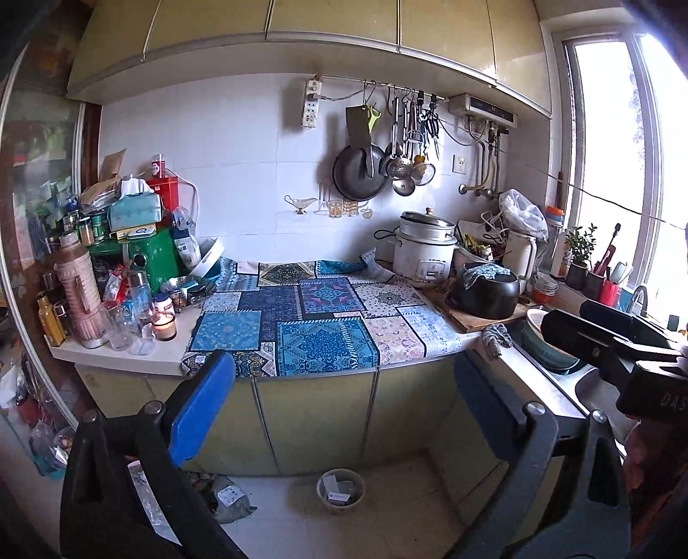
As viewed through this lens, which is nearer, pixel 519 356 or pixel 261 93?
pixel 519 356

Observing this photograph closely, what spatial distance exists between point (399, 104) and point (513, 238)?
0.686 metres

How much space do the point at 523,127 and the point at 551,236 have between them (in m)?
0.533

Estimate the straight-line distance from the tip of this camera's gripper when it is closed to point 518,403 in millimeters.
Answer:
86

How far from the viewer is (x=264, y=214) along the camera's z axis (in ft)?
3.121

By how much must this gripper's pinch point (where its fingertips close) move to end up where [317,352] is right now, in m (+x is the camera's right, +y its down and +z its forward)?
(-0.065, 0.142, 0.477)

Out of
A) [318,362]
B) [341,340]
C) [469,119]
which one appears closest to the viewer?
[318,362]

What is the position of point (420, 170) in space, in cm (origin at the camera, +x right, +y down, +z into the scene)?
(29.0, -41.3, 94.1)

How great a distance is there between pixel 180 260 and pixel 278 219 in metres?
0.402

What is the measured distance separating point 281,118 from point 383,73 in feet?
1.327

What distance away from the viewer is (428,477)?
856 millimetres

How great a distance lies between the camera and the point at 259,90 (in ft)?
2.478

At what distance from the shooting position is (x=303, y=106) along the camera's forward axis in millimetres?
804

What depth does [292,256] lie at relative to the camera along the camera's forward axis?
103.5cm

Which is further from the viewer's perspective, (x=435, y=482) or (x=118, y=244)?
(x=435, y=482)

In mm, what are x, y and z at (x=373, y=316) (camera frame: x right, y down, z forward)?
(83, 115, 772)

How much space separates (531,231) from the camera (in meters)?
0.824

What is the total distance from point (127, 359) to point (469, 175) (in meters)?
1.441

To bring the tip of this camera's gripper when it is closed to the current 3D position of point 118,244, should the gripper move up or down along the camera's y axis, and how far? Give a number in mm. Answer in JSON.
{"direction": "up", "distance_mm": 135}

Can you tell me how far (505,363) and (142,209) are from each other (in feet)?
3.769

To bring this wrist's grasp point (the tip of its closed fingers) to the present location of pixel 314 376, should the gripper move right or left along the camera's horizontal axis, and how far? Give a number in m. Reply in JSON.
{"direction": "left", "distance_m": 0.076}

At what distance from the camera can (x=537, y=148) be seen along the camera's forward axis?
85.6 cm

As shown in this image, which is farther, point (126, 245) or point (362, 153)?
point (362, 153)

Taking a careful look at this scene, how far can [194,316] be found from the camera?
0.694m

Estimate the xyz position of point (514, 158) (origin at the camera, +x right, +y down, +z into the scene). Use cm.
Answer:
(83.0, -58.8, 101.2)

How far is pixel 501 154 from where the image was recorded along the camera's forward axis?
1.037 metres

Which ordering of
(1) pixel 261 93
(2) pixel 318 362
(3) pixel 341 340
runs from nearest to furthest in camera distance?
(2) pixel 318 362
(3) pixel 341 340
(1) pixel 261 93
